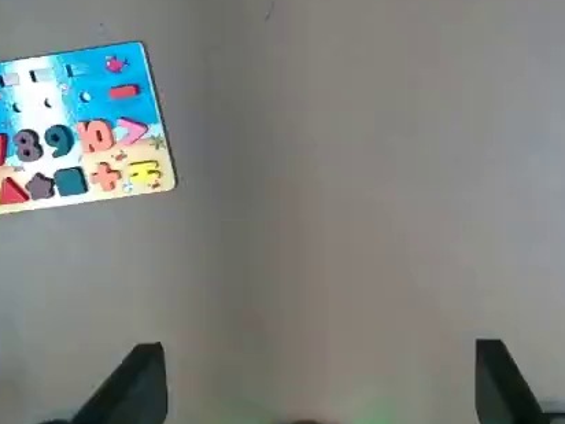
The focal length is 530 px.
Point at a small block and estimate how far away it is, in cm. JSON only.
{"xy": [70, 181], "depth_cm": 63.7}
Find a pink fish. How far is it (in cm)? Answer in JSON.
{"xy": [113, 65], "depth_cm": 60.3}
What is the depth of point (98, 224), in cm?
65.5
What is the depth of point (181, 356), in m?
0.70
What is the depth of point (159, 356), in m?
0.15
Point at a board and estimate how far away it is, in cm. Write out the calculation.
Pixel: (52, 131)
Opposite edges: (23, 59), (45, 207)
Apparent size = √((45 − 23)² + (207 − 59)²) = 150 px
Physical size ≈ 17.8 cm
Depth = focal length × physical size / apparent size = 530 × 17.8 / 150 = 62.9 cm
